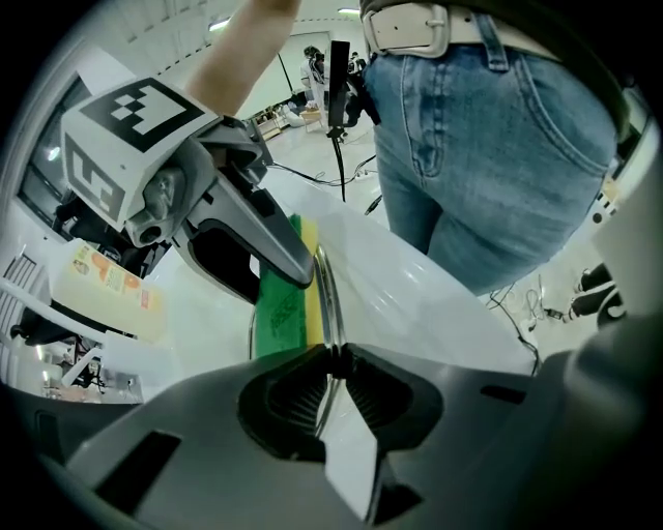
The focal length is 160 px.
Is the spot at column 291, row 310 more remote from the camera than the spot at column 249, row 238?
yes
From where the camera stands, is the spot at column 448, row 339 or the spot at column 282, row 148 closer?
the spot at column 448, row 339
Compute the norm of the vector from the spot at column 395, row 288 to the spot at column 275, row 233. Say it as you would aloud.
twelve centimetres
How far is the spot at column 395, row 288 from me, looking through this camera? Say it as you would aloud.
fifteen centimetres
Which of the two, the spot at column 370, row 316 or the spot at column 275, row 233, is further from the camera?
the spot at column 370, row 316
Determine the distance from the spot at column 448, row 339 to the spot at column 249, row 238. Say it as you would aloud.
eighteen centimetres
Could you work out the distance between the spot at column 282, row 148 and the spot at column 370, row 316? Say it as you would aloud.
three hundred forty-four centimetres
